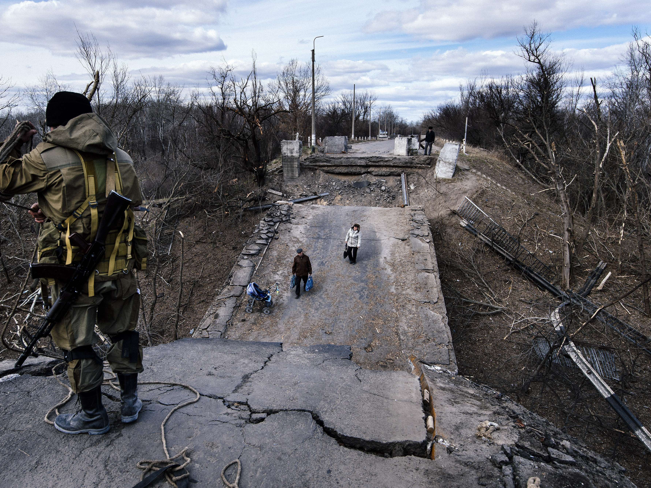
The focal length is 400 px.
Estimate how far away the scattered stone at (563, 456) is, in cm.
242.4
